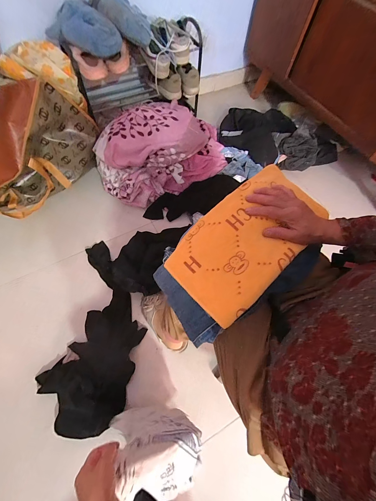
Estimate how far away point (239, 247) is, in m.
0.42
